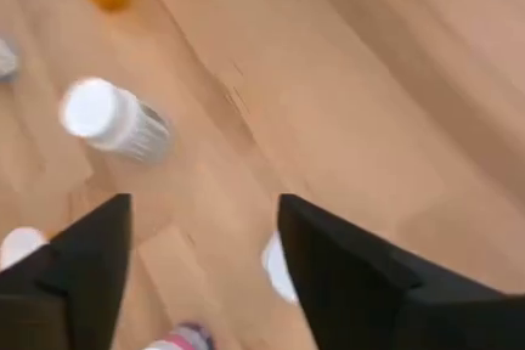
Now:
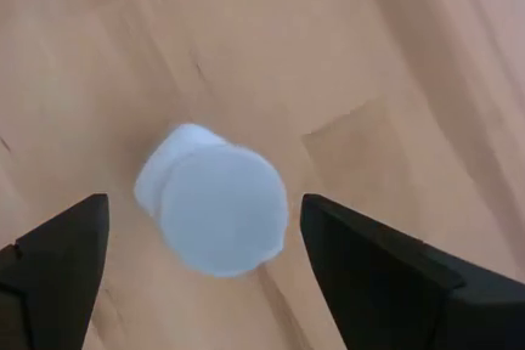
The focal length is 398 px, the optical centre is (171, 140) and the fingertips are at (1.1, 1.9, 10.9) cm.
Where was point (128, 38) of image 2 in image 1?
[262, 173]
